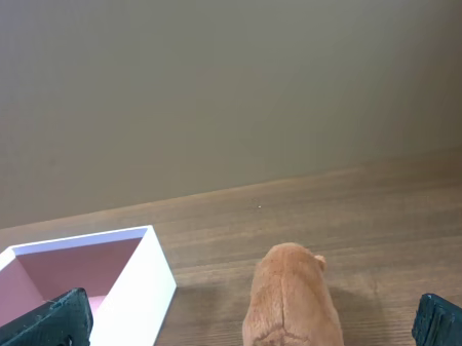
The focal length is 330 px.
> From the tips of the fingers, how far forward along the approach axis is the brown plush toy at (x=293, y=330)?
Roughly 10.5 cm
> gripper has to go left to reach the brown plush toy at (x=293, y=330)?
Nope
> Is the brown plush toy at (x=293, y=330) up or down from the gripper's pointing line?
Down
